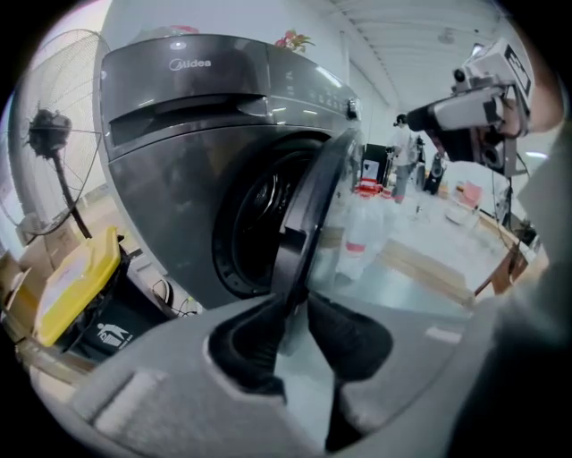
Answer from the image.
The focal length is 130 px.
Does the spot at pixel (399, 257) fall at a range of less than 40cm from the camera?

no

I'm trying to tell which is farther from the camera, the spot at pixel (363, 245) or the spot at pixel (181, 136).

the spot at pixel (363, 245)

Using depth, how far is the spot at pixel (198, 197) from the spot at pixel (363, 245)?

68cm

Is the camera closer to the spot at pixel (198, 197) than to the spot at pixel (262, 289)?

yes

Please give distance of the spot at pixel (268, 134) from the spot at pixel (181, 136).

11cm

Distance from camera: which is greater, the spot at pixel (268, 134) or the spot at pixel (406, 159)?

the spot at pixel (406, 159)

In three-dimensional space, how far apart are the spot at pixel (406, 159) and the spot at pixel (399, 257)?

155cm

